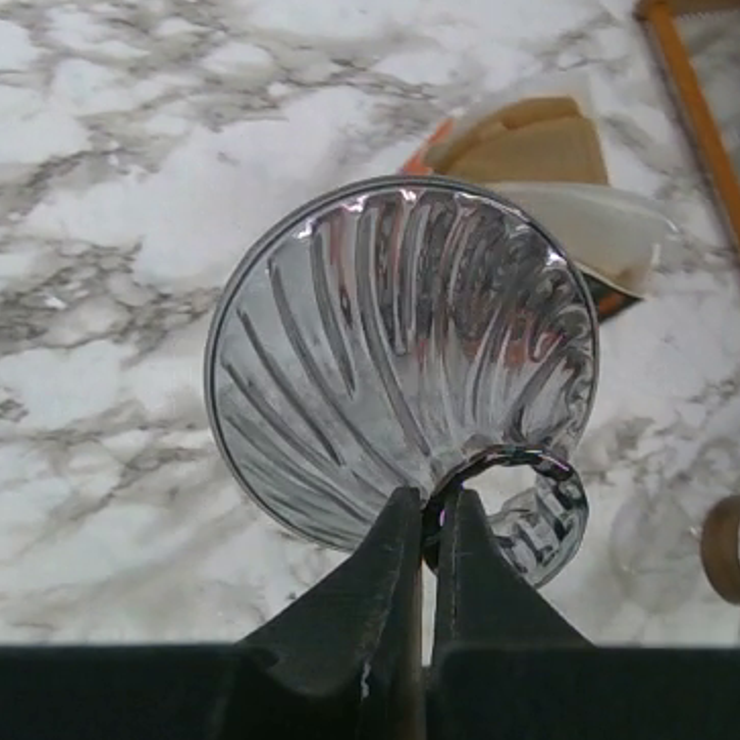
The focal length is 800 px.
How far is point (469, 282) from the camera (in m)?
0.193
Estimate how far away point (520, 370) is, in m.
0.197
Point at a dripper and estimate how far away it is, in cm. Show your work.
Position in the image: (398, 345)
Opposite edges: (211, 332), (592, 400)
Apparent span = sqrt((592 - 211)**2 + (400 - 332)**2) = 387 px
Real span ~ 9.7 cm
Depth = focal length * real span / apparent span = 800 * 9.7 / 387 = 20.1 cm
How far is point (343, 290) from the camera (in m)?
0.186
